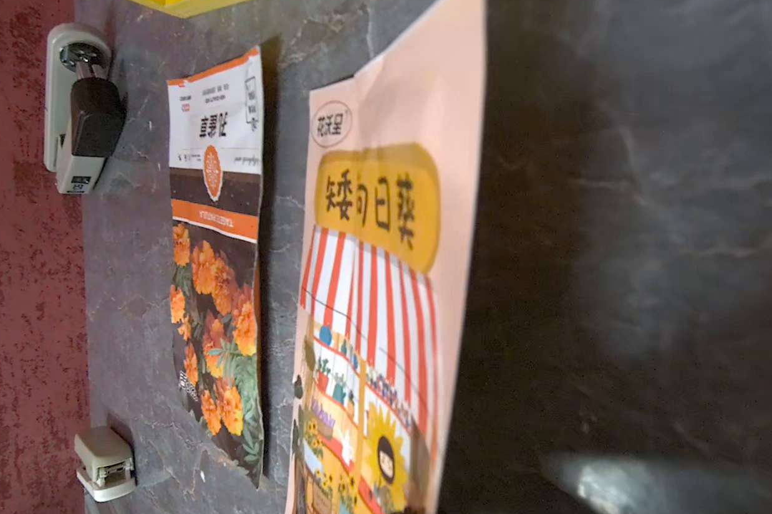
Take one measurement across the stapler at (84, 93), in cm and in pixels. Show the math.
Actual span: about 13.9 cm
Edges: (83, 193), (86, 26)
Span in pixels = sqrt((86 - 83)^2 + (193 - 26)^2) = 167 px
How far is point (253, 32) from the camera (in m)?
0.173
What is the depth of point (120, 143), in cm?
32.6
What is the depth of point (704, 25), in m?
0.070
